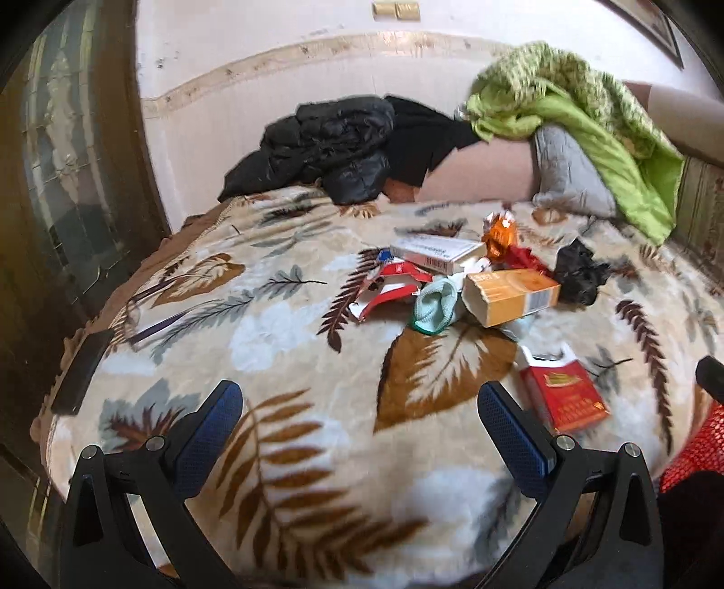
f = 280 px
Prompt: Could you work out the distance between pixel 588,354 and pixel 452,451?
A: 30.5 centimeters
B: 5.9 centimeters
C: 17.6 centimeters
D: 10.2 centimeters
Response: C: 17.6 centimeters

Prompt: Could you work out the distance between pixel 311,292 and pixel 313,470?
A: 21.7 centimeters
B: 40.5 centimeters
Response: A: 21.7 centimeters

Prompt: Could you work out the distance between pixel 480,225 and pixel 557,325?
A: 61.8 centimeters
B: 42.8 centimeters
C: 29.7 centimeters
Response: C: 29.7 centimeters

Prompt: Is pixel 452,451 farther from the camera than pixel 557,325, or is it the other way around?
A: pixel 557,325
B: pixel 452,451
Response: A: pixel 557,325

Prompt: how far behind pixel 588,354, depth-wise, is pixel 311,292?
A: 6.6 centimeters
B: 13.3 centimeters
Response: B: 13.3 centimeters

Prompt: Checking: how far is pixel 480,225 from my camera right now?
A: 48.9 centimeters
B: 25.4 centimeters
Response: A: 48.9 centimeters

